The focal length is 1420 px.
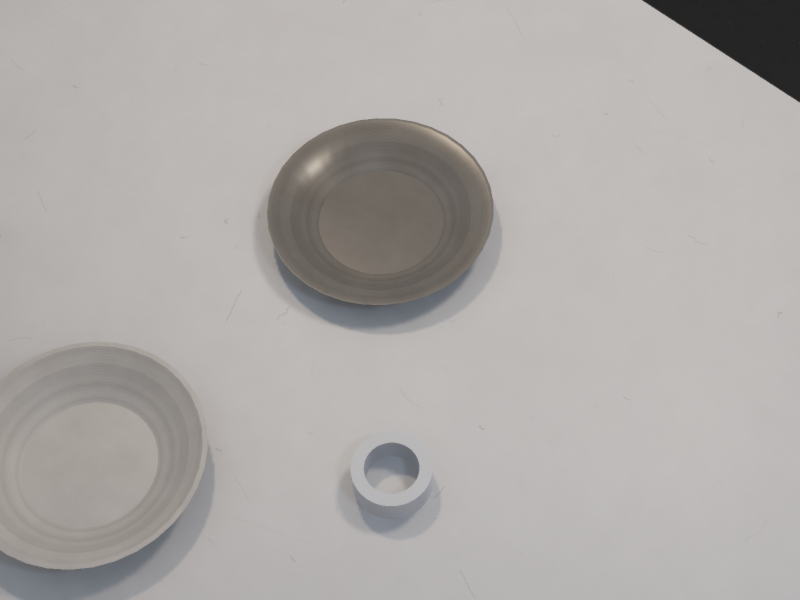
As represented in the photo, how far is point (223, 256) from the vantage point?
914 millimetres

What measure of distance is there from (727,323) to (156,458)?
1.170ft

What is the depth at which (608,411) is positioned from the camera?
2.785 feet

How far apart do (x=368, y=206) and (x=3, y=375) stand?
0.253 meters

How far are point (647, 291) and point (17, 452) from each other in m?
0.396

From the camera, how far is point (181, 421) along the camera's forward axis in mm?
837

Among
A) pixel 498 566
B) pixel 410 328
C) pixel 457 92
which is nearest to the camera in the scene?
pixel 498 566

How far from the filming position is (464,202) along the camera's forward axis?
91.6 centimetres

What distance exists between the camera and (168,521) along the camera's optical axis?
0.797 m

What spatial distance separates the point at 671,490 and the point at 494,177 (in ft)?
0.800

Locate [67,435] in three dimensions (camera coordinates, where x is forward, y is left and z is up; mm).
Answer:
(847, 198, -81)

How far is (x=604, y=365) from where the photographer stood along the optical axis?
86.5 cm

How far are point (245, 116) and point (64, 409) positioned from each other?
0.244 metres

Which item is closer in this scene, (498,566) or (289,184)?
(498,566)

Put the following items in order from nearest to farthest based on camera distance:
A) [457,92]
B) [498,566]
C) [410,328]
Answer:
1. [498,566]
2. [410,328]
3. [457,92]

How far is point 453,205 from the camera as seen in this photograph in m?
0.919

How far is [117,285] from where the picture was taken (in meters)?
0.905

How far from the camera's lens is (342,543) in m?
0.811

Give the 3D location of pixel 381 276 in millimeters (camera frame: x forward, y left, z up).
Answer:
(896, 12, 15)

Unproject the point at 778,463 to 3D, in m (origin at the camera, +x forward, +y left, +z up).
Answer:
(0.828, -0.221, -0.095)

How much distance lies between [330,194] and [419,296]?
0.351 ft

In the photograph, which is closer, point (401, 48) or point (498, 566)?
point (498, 566)

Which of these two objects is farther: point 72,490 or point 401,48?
point 401,48
